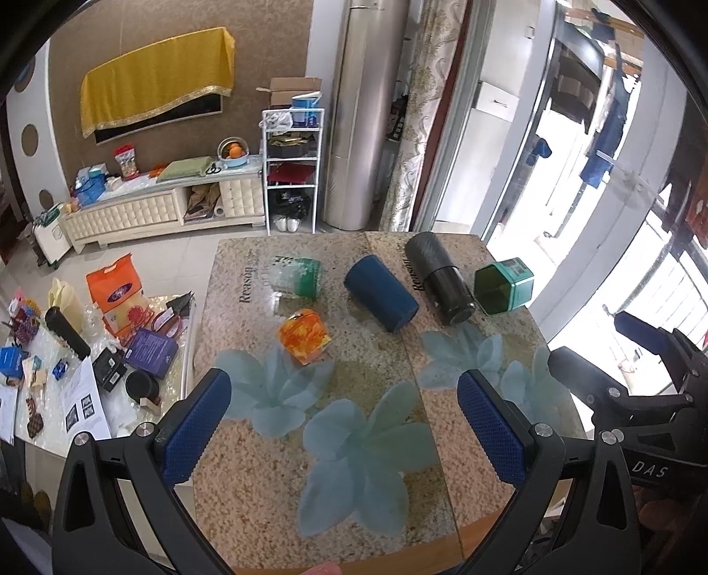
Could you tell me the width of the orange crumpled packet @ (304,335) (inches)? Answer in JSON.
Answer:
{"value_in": 2.6}
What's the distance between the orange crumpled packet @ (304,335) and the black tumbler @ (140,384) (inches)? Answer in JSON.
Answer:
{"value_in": 22.9}
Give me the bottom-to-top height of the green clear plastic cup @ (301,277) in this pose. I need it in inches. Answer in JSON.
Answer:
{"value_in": 2.6}
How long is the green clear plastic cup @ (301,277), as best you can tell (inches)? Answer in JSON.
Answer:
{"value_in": 3.5}
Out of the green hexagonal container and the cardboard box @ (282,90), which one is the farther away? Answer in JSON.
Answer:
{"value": "cardboard box"}
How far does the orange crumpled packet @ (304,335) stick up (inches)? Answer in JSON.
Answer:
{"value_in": 2.8}
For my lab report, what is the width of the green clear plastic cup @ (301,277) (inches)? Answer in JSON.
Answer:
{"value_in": 2.5}
